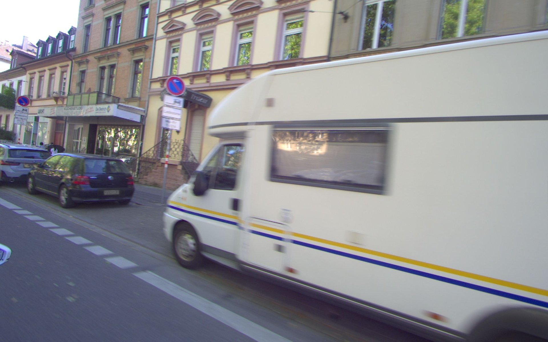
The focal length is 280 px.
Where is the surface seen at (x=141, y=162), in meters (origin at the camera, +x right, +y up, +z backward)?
(-7.60, 0.90, -15.99)

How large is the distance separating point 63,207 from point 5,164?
13.4 ft

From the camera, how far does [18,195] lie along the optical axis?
8.61 meters

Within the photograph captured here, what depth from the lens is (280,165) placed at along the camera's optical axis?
319 cm

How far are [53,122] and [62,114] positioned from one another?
23.3ft

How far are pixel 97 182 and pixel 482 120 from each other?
8152 mm

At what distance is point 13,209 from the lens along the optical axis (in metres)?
6.57

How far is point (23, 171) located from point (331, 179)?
11325mm

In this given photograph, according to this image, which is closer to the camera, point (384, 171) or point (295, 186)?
point (384, 171)

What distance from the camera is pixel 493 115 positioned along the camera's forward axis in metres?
2.13

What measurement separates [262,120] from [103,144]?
2119 centimetres

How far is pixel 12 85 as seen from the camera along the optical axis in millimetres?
29385

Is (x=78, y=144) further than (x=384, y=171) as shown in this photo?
Yes

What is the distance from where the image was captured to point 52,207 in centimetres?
742

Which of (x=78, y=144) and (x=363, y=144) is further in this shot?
(x=78, y=144)

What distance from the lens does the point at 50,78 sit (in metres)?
24.0

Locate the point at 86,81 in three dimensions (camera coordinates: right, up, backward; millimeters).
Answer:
(-13678, 6782, -20365)

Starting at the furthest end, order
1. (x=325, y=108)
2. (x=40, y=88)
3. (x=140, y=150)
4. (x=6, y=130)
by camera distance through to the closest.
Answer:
(x=6, y=130)
(x=40, y=88)
(x=140, y=150)
(x=325, y=108)

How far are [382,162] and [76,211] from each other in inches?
302

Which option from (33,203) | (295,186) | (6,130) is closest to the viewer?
(295,186)

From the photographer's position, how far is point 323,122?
283cm

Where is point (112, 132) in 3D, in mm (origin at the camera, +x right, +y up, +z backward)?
(-12435, 3383, -21474)

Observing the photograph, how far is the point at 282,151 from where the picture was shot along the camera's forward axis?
3213 millimetres
